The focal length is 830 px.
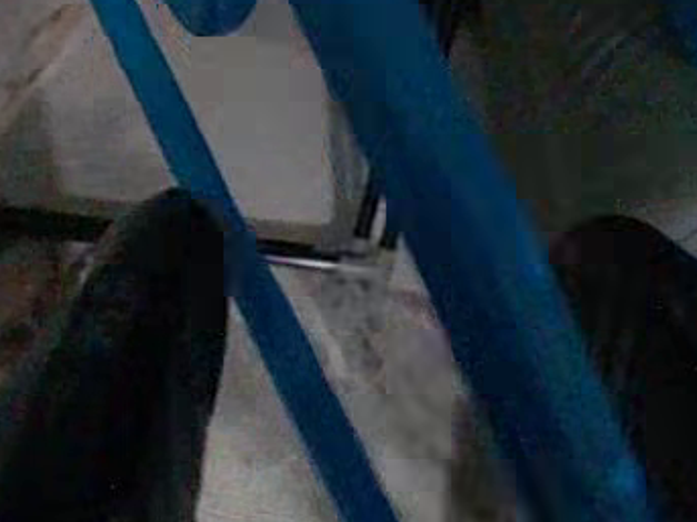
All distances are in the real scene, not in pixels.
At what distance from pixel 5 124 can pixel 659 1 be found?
26.26 inches

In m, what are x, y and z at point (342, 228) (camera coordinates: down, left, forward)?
(-0.036, 0.007, 0.885)

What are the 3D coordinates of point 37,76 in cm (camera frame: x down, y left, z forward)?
(-20.8, 35.0, 90.4)

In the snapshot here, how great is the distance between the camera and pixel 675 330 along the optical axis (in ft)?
0.255

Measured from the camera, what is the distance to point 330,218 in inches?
35.03

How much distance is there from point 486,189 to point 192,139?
0.058 metres

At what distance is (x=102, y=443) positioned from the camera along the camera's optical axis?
62 millimetres

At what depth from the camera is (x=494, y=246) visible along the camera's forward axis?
80 millimetres

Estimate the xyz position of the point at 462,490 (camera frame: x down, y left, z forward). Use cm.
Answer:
(21.1, -10.4, 77.1)

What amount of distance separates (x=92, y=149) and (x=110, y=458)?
86.3 cm

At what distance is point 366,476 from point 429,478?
670mm

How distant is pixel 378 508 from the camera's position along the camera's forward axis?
12.4 cm

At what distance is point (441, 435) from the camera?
791mm

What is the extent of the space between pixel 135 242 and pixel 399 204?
0.091 feet

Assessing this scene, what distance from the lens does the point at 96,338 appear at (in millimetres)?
68

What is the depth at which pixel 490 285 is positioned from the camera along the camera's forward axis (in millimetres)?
80

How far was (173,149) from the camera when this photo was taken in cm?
12.3
